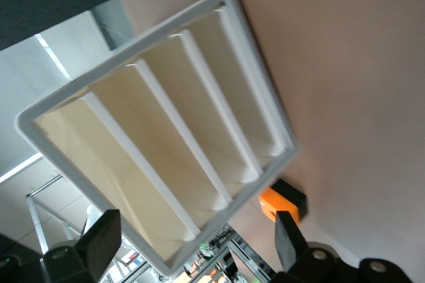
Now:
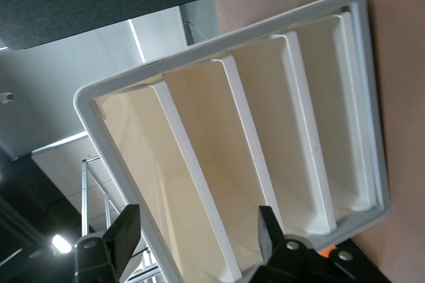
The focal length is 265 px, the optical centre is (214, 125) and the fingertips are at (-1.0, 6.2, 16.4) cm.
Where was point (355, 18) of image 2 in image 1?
[231, 9]
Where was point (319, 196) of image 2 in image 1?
[243, 152]
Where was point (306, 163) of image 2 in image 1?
[227, 128]
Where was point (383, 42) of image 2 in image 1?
[256, 23]
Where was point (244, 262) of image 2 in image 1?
[200, 220]
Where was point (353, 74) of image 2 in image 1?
[242, 52]
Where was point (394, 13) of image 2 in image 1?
[256, 2]
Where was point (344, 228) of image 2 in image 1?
[269, 171]
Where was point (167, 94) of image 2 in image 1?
[97, 103]
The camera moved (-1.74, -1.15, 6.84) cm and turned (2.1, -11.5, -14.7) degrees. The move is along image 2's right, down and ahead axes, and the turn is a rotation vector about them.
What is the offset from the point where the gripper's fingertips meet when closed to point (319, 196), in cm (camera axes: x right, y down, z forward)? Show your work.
In image 1: (243, 152)
Lens distortion: small
Without the rotation = (243, 152) rotated by (-2.1, 11.5, 14.7) degrees = (289, 177)
Shift in x = 289 − 319 = -30 px
Pixels from centre = 289 − 214 = 75 px
Depth = (focal length × move right − pixels from centre × move ahead) / shift = (265 × (-1.74) − 75 × 6.84) / (-30) = (-461.1 − 513) / (-30) = -974.1 / (-30) = 32.5 cm
Right of the camera ≈ 12.9 cm
Down from the camera ≈ 8.9 cm
Offset = (right, down, depth) − fingertips = (12.9, 8.9, 32.5) − (-1.0, 6.2, 16.4) = (13.9, 2.7, 16.1) cm
Between the fingers? no
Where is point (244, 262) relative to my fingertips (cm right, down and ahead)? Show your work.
In image 1: (200, 220)
Lens distortion: small
Without the rotation = (200, 220) rotated by (-2.1, 11.5, 14.7) degrees = (228, 231)
Shift in y = 231 − 262 = -31 px
Pixels from centre = 231 − 125 = 106 px
Depth = (focal length × move down − pixels from centre × move ahead) / shift = (265 × (-1.15) − 106 × 6.84) / (-31) = (-304.75 − 725.04) / (-31) = -1029.79 / (-31) = 33.2 cm
Right of the camera = (x − centre x) × depth / focal length = (244 − 214) × 33.2 / 265 = 3.8 cm
Down from the camera = (y − centre y) × depth / focal length = (262 − 125) × 33.2 / 265 = 17.2 cm
Offset = (right, down, depth) − fingertips = (3.8, 17.2, 33.2) − (-1.0, 6.2, 16.4) = (4.8, 11.0, 16.8) cm
Between the fingers? no
